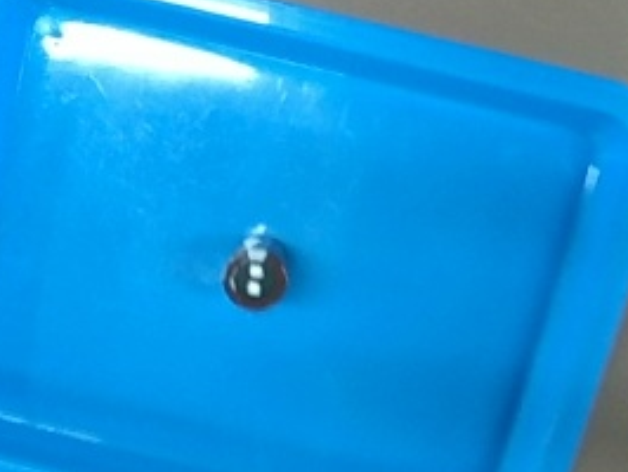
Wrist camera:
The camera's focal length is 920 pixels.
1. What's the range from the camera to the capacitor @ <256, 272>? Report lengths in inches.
17 inches.
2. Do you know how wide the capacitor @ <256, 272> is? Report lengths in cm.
3 centimeters.
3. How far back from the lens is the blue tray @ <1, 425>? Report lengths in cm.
49 centimeters.
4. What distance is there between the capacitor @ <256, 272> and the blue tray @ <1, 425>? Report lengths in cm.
17 centimeters.
